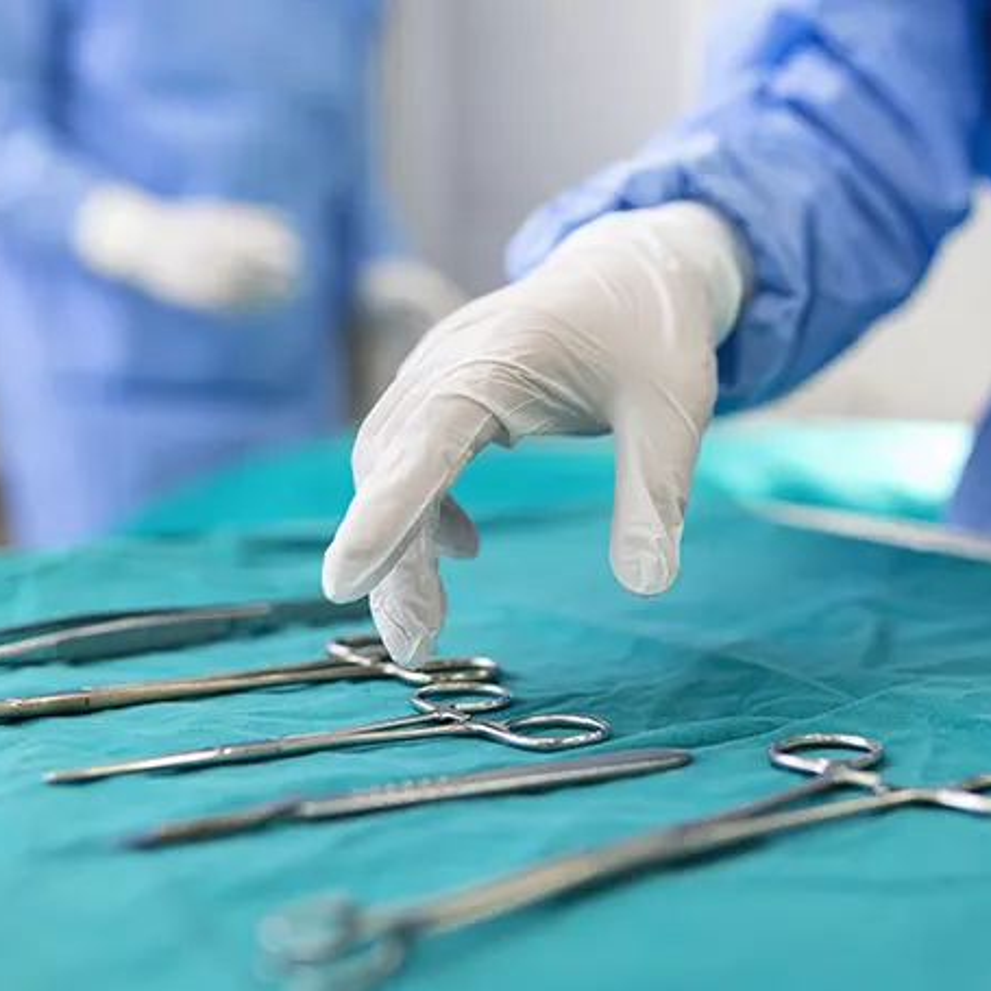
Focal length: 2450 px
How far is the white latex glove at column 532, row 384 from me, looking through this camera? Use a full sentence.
The distance from the camera to the white latex glove at column 532, row 384 is 29.2 inches.
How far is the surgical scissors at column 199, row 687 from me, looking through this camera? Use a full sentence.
The distance from the camera to the surgical scissors at column 199, row 687 is 28.1 inches.
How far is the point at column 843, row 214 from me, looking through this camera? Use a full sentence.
The distance from the camera to the point at column 843, row 214 is 35.7 inches.
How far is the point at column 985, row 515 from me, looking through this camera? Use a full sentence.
The distance from the camera to the point at column 985, row 515 is 40.4 inches.
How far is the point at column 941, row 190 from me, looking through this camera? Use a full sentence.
The distance from the camera to the point at column 941, row 190 is 37.2 inches.
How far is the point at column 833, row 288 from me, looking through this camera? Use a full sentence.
The distance from the camera to the point at column 833, row 288 is 35.4 inches.
